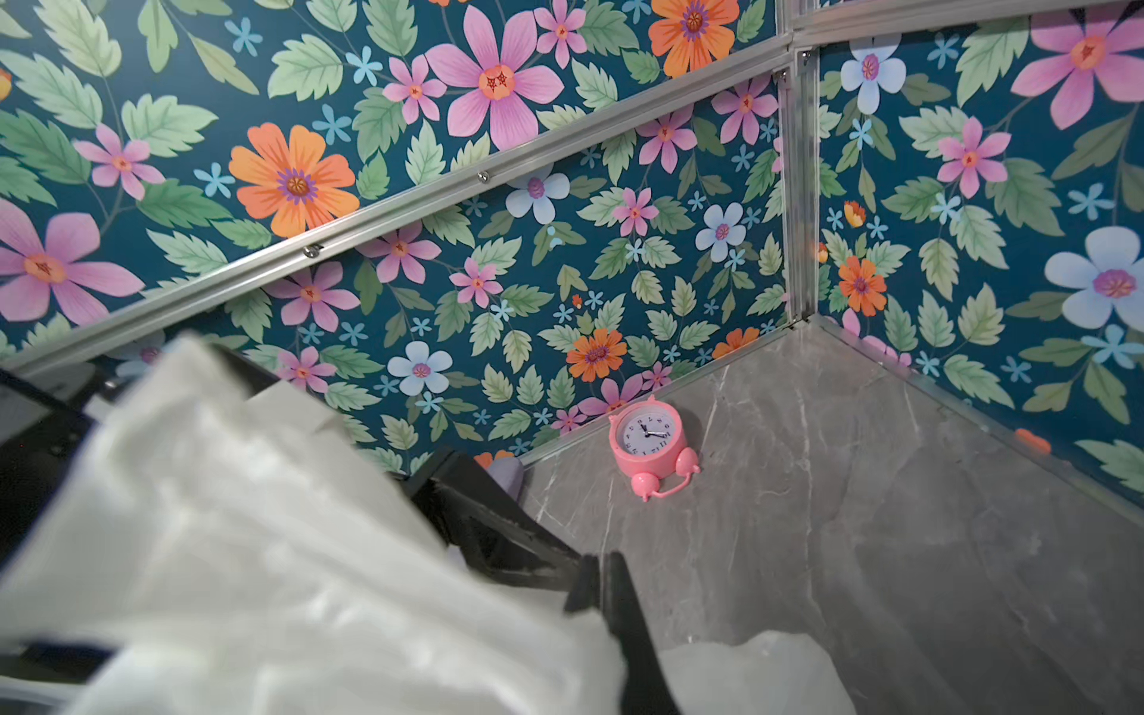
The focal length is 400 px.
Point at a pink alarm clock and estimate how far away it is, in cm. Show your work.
Pixel: (649, 443)
Edge pixels: (618, 464), (684, 434)
Apparent size = √((684 − 618)² + (464 − 434)²) = 72 px
Actual size ≈ 9.7 cm
Distance = focal length × actual size / apparent size = 400 × 9.7 / 72 = 53.9 cm
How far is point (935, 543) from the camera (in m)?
0.396
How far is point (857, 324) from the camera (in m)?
0.630
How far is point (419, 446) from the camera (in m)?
0.658
